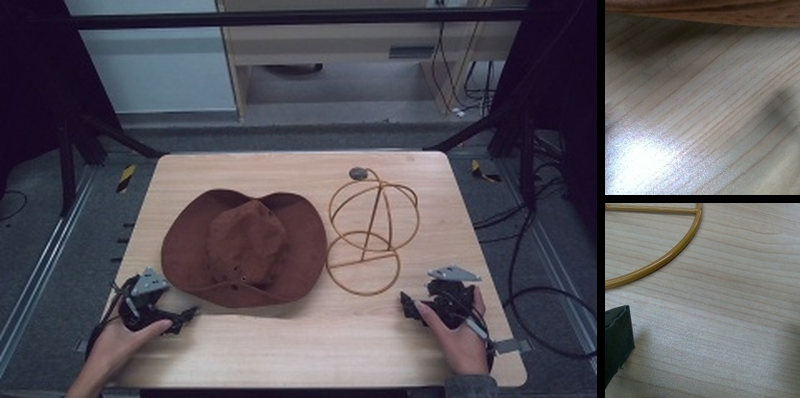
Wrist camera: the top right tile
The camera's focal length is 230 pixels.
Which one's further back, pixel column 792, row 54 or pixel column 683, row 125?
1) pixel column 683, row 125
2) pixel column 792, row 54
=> 2
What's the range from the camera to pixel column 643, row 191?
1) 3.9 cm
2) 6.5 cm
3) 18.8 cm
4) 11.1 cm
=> 4
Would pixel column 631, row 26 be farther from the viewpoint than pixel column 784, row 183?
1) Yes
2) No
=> 1
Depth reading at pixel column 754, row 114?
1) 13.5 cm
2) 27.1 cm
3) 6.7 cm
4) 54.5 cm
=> 1
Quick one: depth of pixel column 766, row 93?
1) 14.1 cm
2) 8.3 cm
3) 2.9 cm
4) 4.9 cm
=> 1
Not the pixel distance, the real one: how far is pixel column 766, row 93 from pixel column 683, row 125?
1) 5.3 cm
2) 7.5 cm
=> 1
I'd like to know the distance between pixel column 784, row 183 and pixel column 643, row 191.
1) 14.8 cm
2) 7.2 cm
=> 2
